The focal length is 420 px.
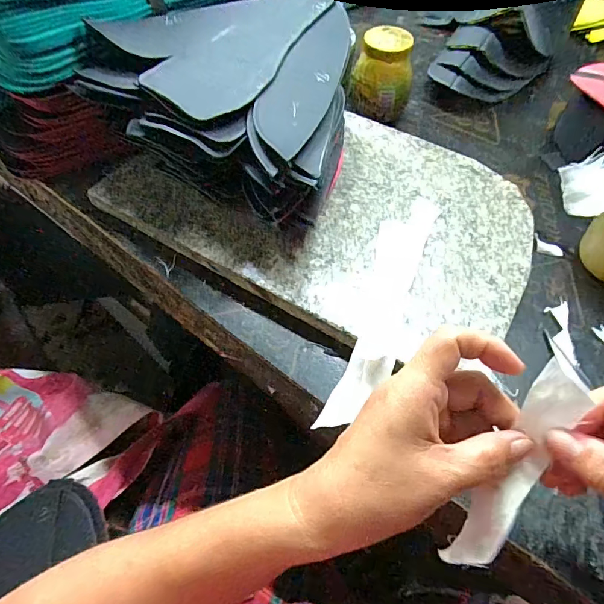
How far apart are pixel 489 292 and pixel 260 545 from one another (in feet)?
0.894

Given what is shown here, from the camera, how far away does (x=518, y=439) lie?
0.695 feet

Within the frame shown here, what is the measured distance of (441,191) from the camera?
0.434m

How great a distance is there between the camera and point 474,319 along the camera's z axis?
348 mm

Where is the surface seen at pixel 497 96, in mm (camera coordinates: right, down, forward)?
(256, -270, 550)

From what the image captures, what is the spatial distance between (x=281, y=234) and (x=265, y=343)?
0.348ft

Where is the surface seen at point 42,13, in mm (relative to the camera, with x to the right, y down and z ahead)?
(-229, -254, 371)

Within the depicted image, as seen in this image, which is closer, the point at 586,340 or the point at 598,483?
the point at 598,483

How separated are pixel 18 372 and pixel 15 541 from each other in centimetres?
19.6

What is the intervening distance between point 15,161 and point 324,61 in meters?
0.338

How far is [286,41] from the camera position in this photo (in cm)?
40.0

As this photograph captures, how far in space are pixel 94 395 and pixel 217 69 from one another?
0.393 m

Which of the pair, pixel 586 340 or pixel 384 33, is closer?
pixel 586 340

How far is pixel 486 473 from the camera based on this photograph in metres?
0.200

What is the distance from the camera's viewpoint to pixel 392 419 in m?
0.202

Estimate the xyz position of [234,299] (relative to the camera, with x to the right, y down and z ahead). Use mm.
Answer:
(-61, -2, 376)

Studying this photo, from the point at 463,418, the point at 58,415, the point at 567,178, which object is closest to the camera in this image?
the point at 463,418

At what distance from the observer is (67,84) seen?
15.34 inches

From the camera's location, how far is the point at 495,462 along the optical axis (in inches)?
7.95

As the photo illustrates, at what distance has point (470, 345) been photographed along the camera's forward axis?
0.701 ft

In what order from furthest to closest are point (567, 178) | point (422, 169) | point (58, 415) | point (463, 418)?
point (58, 415) → point (422, 169) → point (567, 178) → point (463, 418)

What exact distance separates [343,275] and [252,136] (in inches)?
5.46

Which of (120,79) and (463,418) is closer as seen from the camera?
(463,418)
